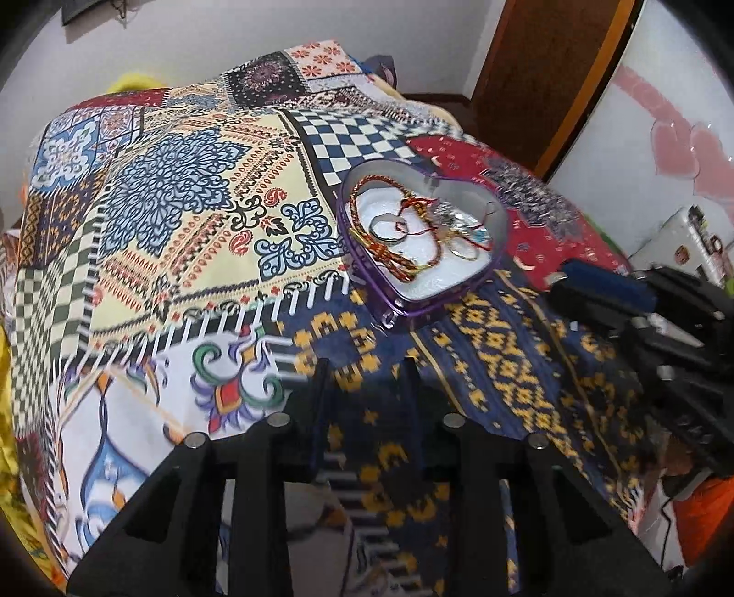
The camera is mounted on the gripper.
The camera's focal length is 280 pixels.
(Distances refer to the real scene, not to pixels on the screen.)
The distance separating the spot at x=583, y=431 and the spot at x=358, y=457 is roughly 13.0 centimeters.
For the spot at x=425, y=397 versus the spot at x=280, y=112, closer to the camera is the spot at x=425, y=397.
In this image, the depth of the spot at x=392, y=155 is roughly 21.3 centimeters.
